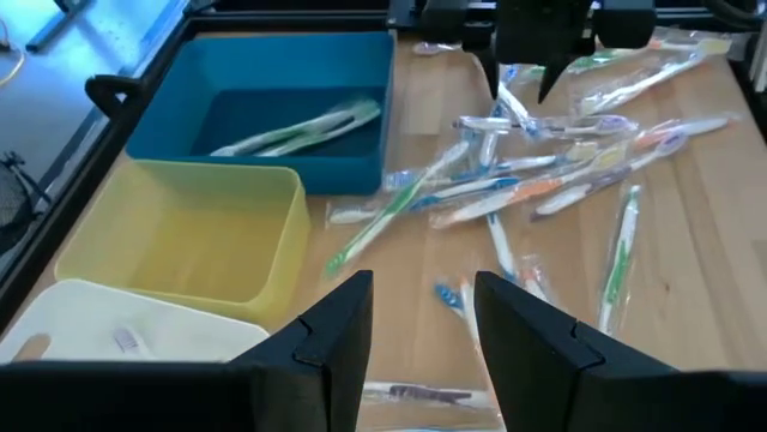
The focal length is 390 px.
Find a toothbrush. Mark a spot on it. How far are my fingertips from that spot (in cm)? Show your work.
Where the fingertips would meet: pixel (423, 287), depth ≈ 11.0 cm
Toothbrush: pixel (372, 232), depth ≈ 36.3 cm
Forward = object depth - fingertip depth = 36.3 - 11.0 = 25.3 cm
Right of the fingertips ≈ -2.4 cm
Down from the fingertips ≈ -0.8 cm
Straight-line distance = √(forward² + right² + down²) = √(25.3² + (-2.4)² + (-0.8)²) = 25.4 cm
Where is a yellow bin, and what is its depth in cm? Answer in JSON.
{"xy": [189, 238], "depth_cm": 39.2}
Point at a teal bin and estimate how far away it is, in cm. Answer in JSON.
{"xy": [246, 85], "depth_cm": 50.3}
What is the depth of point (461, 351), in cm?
31.1
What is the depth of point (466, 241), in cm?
36.1
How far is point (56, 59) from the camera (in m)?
2.126
